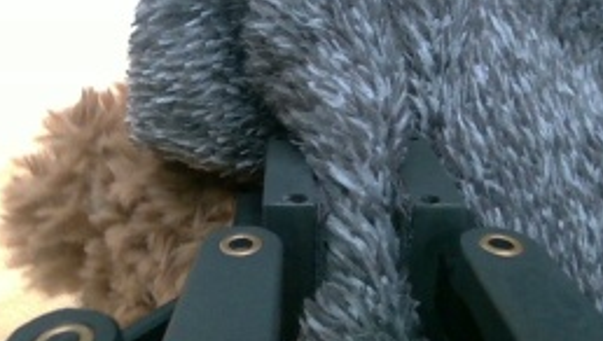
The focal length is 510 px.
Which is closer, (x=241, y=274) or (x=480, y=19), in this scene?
(x=241, y=274)

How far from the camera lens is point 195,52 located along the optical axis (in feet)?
0.36

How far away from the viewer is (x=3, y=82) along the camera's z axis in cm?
25.6

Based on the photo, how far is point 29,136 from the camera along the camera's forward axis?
0.24m

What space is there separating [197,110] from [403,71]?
0.05m

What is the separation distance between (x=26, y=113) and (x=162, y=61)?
0.551 ft

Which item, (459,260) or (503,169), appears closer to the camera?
(459,260)

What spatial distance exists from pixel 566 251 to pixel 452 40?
0.06 meters

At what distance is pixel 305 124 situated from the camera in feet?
0.32

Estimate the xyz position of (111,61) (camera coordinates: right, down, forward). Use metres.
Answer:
(-0.102, -0.058, 0.272)

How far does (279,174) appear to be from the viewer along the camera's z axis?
0.09m

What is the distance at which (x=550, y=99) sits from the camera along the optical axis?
0.400 ft

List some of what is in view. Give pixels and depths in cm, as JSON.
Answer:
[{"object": "grey cloth", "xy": [365, 283], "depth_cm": 8.4}]

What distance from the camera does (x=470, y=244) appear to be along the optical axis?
0.08 m

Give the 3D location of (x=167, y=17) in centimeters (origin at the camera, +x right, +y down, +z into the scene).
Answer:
(-2.9, -3.3, 11.0)

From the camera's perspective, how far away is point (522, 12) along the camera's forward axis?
0.417 feet

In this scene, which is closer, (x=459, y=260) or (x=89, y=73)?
(x=459, y=260)

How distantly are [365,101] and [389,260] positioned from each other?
3.0 centimetres
